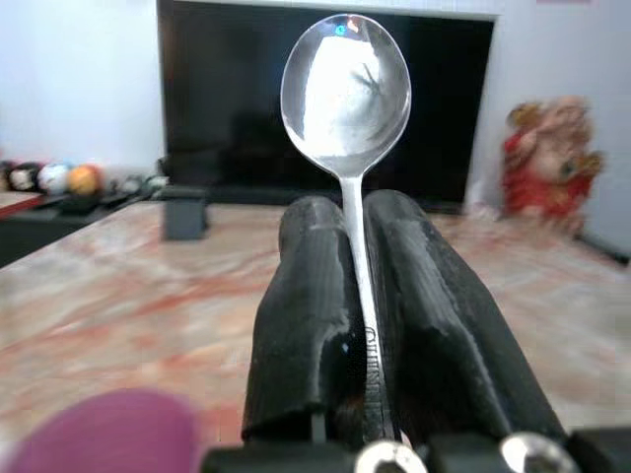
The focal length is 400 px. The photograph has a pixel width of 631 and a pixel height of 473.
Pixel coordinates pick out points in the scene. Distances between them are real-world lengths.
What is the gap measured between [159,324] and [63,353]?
83mm

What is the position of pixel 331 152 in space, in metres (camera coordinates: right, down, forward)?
(0.005, -0.024, 0.121)

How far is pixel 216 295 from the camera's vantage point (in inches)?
18.07

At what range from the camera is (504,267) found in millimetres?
592

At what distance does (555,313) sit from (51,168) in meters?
1.481

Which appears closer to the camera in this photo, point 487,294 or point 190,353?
point 487,294

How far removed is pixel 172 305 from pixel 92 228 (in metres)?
0.348

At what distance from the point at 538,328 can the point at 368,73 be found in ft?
1.334

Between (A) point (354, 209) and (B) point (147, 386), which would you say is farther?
(B) point (147, 386)

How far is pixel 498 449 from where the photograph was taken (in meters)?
0.055

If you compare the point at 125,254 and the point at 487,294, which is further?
the point at 125,254

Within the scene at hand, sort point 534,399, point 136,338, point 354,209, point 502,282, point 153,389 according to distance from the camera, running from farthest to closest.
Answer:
point 502,282 → point 136,338 → point 153,389 → point 354,209 → point 534,399

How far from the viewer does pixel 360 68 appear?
118 mm

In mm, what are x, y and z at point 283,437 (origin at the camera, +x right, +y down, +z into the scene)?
(-5, 31, 61)

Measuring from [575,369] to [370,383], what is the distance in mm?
374

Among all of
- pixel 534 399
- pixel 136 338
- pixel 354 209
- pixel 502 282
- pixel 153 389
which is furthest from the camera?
pixel 502 282

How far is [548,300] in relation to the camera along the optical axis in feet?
1.611

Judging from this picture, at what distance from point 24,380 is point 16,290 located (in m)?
0.192

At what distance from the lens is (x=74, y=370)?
32.5 cm

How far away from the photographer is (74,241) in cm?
61.3

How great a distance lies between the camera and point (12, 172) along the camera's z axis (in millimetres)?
1271

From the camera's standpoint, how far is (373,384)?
0.248 ft

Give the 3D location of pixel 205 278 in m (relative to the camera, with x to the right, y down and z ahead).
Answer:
(-0.138, 0.057, 0.500)
